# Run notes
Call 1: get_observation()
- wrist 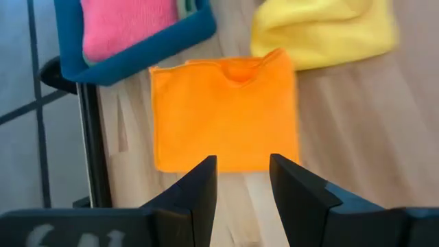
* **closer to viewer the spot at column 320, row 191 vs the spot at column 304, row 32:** The spot at column 320, row 191.
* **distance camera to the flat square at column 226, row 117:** 11.8 in.
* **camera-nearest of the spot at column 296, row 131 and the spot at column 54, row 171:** The spot at column 296, row 131.
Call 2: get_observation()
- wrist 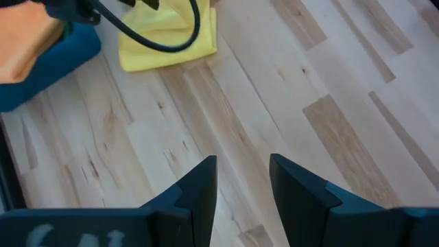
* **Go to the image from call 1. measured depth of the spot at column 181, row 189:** 2.7 in.
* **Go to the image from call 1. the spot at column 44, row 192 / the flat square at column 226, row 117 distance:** 71.7 in.
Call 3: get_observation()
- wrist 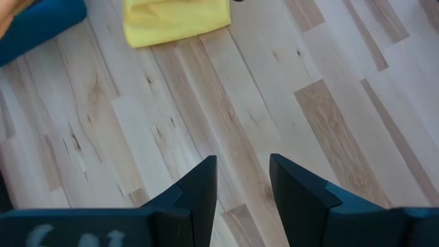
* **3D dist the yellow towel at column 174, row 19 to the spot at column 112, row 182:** 10.6 in.
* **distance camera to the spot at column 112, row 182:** 13.7 in.
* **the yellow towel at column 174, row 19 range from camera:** 13.0 in.
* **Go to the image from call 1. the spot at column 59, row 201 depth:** 58.3 in.
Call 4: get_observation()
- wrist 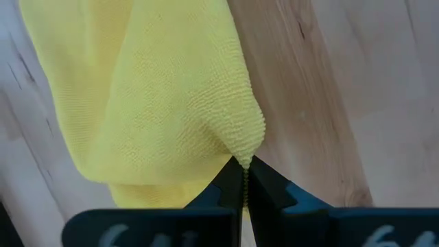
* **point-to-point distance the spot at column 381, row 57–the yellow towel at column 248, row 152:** 4.1 in.
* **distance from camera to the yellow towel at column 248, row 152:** 3.9 in.
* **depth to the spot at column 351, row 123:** 5.6 in.
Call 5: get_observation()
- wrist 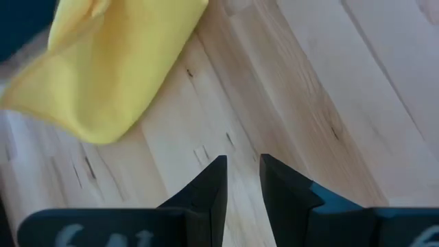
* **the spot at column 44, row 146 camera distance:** 10.6 in.
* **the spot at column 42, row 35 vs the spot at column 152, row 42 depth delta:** 3.1 in.
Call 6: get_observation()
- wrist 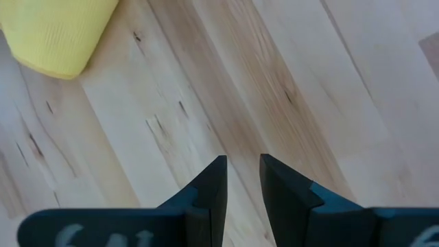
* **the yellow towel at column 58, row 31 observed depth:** 6.6 in.
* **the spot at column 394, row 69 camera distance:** 6.4 in.
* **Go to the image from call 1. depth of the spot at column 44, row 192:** 60.5 in.
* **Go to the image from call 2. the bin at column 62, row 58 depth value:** 14.4 in.
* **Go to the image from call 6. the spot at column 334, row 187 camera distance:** 7.0 in.
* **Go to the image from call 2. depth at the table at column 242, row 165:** 13.1 in.
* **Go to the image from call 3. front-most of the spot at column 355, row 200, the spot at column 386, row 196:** The spot at column 355, row 200.
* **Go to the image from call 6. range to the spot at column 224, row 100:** 7.4 in.
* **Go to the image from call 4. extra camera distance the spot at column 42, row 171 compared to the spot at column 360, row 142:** 4.0 in.
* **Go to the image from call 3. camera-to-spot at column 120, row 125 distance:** 13.9 in.
